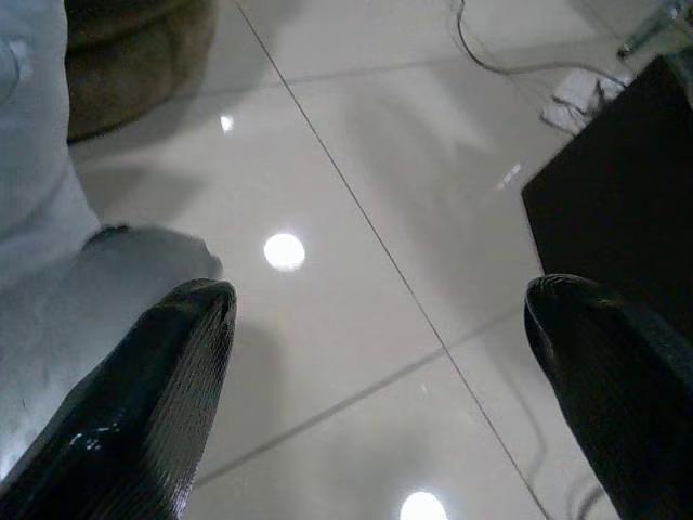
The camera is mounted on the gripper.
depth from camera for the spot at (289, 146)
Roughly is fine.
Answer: Somewhere near 0.82 m.
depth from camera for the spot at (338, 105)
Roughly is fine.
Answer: Somewhere near 0.90 m.
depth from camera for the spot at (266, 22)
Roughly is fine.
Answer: Somewhere near 0.96 m.
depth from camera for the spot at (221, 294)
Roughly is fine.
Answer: Somewhere near 0.09 m.
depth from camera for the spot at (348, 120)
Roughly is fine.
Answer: Somewhere near 0.88 m.
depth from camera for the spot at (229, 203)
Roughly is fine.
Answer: Somewhere near 0.74 m.
